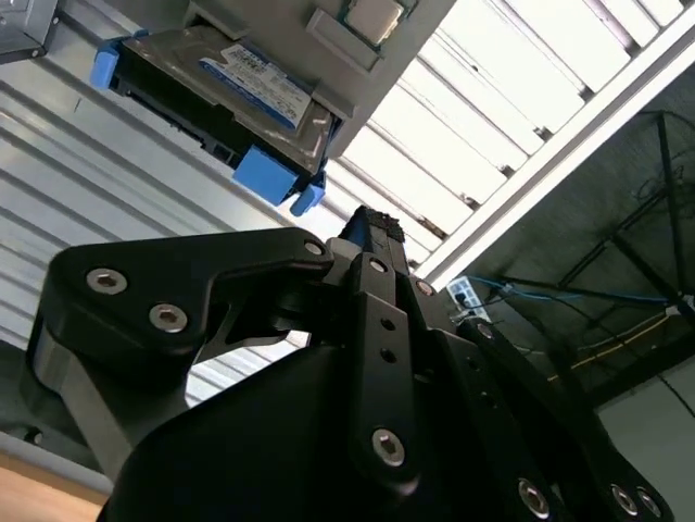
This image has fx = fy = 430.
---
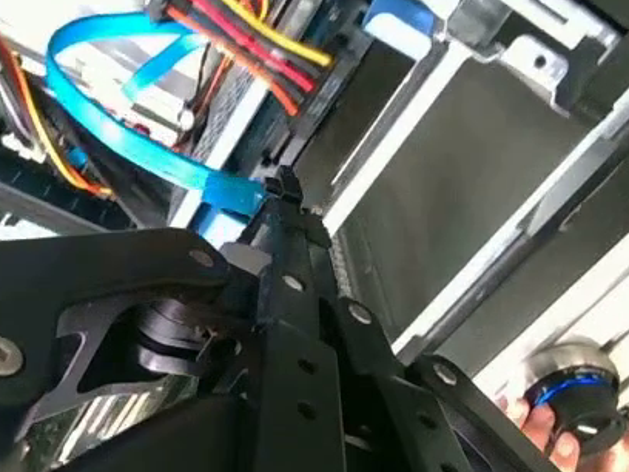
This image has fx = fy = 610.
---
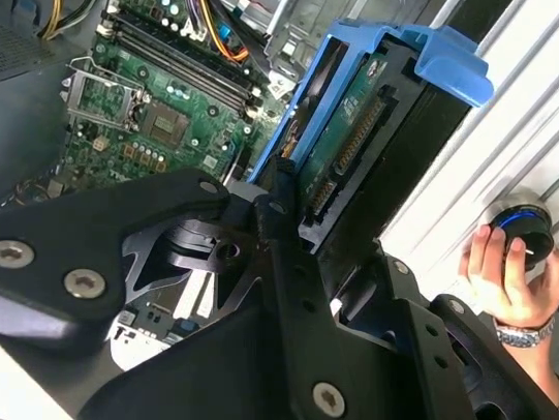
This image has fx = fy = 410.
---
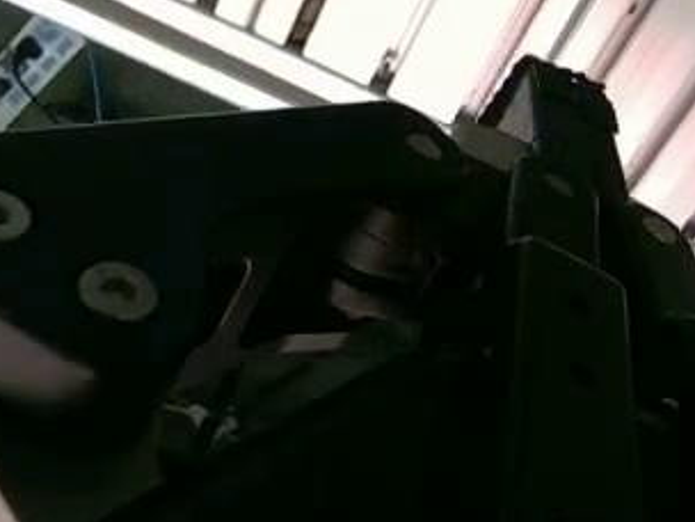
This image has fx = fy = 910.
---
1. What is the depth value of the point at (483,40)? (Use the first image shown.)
I'd say 314 mm.
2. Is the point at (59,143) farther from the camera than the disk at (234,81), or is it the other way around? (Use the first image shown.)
I think the point at (59,143).
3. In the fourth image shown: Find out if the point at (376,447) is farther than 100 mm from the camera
no
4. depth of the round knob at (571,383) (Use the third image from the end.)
Looks like 421 mm.
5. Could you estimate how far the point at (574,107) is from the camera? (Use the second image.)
Around 160 mm.
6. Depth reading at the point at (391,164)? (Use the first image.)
The depth is 367 mm.
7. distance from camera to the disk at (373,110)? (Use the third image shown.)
It's 110 mm away.
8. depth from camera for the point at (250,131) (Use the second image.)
Its depth is about 182 mm.
